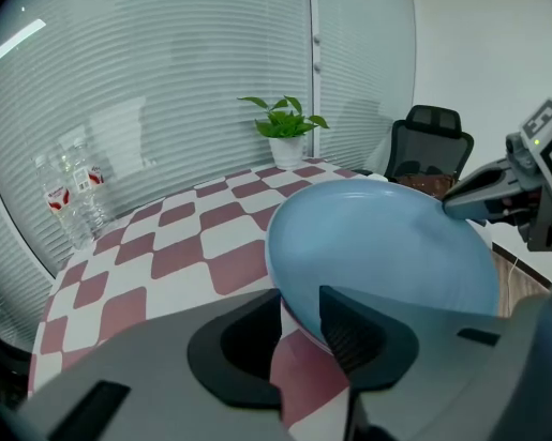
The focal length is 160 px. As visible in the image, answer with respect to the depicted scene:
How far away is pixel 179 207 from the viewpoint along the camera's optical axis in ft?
1.168

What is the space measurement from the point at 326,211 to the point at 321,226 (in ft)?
0.083

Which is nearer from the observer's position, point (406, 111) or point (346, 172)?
point (346, 172)

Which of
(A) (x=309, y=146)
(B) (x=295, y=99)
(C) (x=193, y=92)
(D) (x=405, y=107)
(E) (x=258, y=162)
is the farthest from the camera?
(D) (x=405, y=107)

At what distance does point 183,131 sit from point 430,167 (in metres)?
1.163

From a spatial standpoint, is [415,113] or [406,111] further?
[406,111]

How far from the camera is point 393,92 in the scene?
0.672 meters

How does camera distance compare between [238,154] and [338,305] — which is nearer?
[338,305]

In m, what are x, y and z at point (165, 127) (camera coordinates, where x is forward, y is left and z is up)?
(0.357, 0.301, 0.238)

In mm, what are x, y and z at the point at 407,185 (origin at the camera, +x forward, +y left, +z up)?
(690, -713, 187)

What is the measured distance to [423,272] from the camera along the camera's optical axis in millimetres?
123

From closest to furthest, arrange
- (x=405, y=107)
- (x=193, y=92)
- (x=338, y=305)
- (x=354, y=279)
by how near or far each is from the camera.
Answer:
(x=338, y=305) → (x=354, y=279) → (x=193, y=92) → (x=405, y=107)

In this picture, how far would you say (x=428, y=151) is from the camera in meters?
0.633

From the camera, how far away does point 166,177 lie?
1.383 feet

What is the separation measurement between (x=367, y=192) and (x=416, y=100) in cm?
143.1

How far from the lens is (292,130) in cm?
39.2

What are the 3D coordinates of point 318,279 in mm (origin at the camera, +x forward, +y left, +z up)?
(136, -37, -54)

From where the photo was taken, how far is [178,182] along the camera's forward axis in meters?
0.447

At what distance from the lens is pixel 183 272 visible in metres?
0.203

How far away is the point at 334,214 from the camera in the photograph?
0.607 ft

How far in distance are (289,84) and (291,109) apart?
10.0cm

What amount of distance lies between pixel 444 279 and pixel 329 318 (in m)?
0.144

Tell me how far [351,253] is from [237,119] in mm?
486
